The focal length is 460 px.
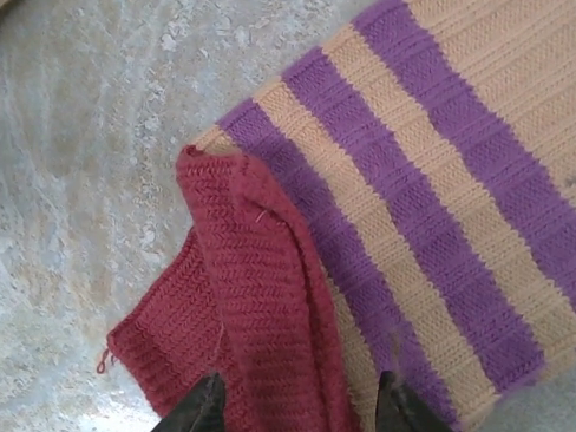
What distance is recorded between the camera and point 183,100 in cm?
13.8

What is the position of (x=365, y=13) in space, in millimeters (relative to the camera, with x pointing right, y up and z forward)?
(19, 49, 112)

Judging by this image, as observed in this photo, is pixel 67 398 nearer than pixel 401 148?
No

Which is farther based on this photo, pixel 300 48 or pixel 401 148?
pixel 300 48

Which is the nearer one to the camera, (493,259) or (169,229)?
(493,259)

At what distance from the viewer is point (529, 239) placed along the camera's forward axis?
10.0 centimetres

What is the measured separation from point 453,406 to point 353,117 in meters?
0.070

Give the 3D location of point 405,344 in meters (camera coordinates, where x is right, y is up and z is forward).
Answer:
(0.026, -0.029, 0.103)

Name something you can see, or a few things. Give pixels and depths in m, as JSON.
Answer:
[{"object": "dark red cuff", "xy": [250, 300], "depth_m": 0.103}]

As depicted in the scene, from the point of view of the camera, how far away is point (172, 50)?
5.53 inches

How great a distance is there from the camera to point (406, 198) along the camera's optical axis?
4.22 inches

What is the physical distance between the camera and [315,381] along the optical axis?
0.327 ft

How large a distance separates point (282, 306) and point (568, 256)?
62 millimetres

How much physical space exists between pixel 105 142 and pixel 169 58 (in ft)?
0.106

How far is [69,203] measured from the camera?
14.4cm

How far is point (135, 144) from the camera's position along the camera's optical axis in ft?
0.460

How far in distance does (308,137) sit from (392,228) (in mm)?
31

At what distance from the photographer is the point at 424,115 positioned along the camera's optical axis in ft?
0.357
